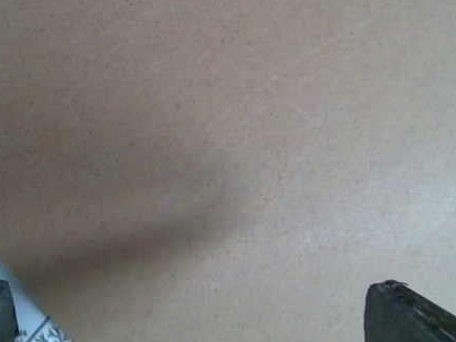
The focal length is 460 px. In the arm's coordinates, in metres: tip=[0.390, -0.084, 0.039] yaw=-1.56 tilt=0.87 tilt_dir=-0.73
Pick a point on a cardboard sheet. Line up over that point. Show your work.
Cardboard sheet: at (260, 95)
Going straight down, the gripper lands at: (135, 295)
Gap right in the image ≈ 0.033 m
Gap up in the image ≈ 0.053 m
Image right, in the arm's axes = (cos(yaw), sin(yaw)) = (cos(-1.56), sin(-1.56)) = (0.011, -1.000)
Image up, in the arm's axes = (-sin(yaw), cos(yaw)) = (1.000, 0.011)
Move = gap right × image right + gap up × image up = 0.033 × (0.011, -1.000) + 0.053 × (1.000, 0.011) = (0.053, -0.032) m
Target = tip + move = (0.390, -0.084) + (0.053, -0.032) = (0.443, -0.116) m
Distance to move = √(0.053² + (-0.032)²) = 0.062 m
Lined up already (within 0.02 m)? 0.062 ≥ 0.02, so no
